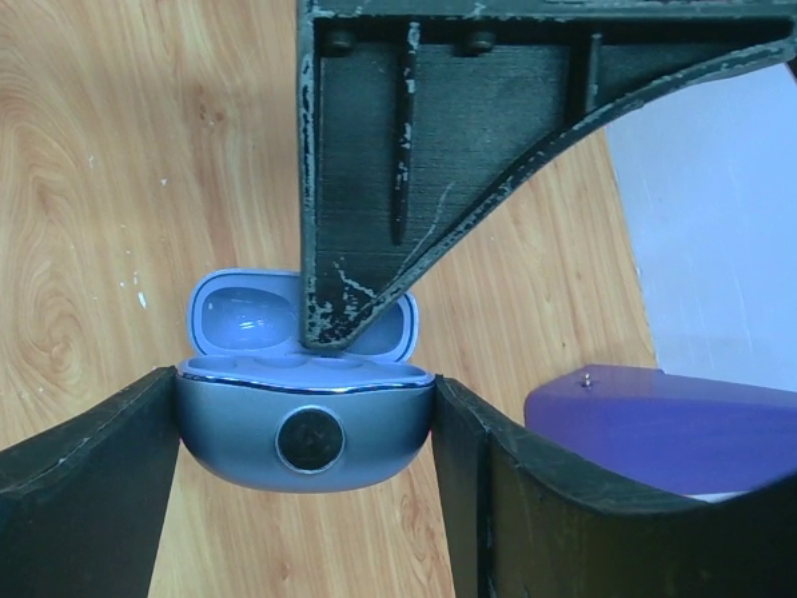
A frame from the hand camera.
Q: Say whether the purple block is left of the gripper. Yes or no?
A: No
Q: What's the z-distance of the purple block from the camera? Report lengths in cm.
A: 37.1 centimetres
Q: Is the charging case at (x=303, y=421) within a radius of 4 centimetres around the gripper fingertips? Yes or no?
A: Yes
